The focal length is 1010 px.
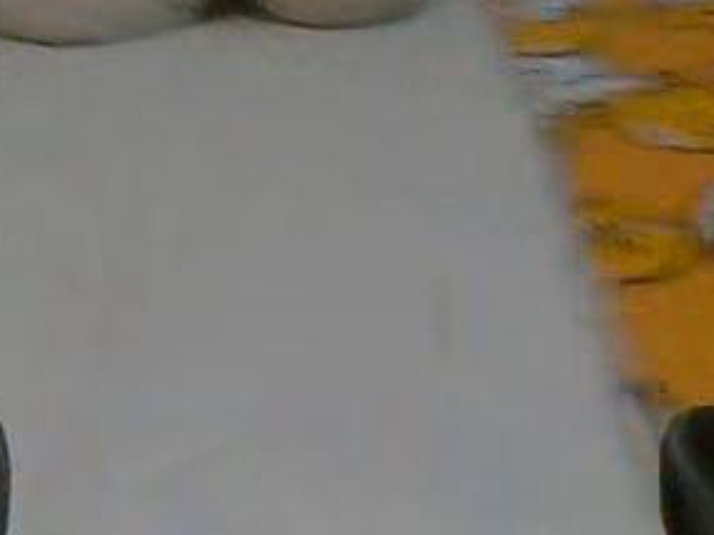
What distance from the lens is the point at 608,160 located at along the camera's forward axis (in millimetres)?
671

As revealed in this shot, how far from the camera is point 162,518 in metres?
0.361

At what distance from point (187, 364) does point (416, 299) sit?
4.90 inches

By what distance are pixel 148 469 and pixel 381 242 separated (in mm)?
236

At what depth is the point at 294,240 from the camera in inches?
23.21

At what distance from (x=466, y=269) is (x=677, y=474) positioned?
44.9 centimetres

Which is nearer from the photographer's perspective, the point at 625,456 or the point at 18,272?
the point at 625,456

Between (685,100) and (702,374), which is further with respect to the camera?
(685,100)

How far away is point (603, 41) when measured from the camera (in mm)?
941

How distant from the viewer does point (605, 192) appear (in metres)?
0.623

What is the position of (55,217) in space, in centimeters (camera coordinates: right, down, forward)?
(-18.9, -3.0, 62.5)

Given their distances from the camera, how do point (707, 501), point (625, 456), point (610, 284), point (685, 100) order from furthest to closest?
1. point (685, 100)
2. point (610, 284)
3. point (625, 456)
4. point (707, 501)

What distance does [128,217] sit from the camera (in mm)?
624

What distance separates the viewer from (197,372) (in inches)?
17.99

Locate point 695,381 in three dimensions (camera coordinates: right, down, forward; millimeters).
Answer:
(139, 48, 431)

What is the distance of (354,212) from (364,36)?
43.1 cm

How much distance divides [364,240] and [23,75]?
47.4 cm

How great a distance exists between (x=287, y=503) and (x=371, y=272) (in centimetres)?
20.2

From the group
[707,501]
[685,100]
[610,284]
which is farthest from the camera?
[685,100]

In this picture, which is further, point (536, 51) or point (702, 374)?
point (536, 51)

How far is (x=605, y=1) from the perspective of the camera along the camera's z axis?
1.074 meters

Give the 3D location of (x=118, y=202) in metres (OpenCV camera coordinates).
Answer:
(-0.154, -0.041, 0.647)

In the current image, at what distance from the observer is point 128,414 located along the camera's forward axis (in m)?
0.424
